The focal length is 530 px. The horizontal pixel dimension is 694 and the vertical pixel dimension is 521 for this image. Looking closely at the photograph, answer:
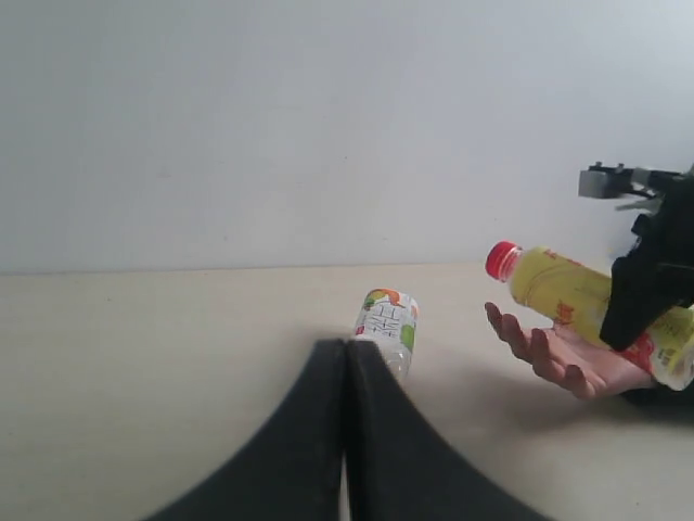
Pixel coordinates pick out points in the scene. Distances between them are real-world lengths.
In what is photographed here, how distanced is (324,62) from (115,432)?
1.488ft

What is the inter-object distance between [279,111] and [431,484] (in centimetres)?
61.4

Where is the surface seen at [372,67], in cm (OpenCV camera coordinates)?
(3.4, -21.2, 67.3)

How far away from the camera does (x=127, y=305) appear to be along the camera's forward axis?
1.894 ft

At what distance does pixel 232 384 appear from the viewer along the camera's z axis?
0.484m

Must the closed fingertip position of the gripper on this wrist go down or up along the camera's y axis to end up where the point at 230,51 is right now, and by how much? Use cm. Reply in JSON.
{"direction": "up", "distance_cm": 23.6}

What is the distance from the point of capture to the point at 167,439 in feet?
1.344

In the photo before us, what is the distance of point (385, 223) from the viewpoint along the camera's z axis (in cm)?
78.6

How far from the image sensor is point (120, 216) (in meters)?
0.617

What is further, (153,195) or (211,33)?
(153,195)

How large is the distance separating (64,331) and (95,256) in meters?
0.132

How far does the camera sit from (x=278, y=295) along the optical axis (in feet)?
2.161

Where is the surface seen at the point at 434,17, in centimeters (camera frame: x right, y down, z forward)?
(11.3, -27.6, 67.8)

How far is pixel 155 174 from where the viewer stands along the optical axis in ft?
2.015

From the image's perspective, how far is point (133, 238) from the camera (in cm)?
63.4

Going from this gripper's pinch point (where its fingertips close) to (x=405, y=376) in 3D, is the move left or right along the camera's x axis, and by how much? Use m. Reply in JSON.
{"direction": "right", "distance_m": 0.053}

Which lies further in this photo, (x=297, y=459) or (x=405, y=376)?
(x=405, y=376)

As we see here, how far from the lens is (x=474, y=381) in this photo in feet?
1.832

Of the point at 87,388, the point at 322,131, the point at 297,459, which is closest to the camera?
the point at 297,459

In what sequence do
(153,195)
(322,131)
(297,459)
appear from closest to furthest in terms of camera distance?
1. (297,459)
2. (153,195)
3. (322,131)

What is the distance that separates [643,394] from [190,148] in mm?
568

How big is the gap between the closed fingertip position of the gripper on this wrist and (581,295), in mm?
315

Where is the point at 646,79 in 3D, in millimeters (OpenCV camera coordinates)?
(498, -259, 890)

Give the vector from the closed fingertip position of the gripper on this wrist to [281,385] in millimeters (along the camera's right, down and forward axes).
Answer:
(-61, 106, 375)

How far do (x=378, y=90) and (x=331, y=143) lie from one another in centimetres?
9.2

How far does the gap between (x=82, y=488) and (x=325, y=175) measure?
45.8 cm

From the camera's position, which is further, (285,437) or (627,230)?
(627,230)
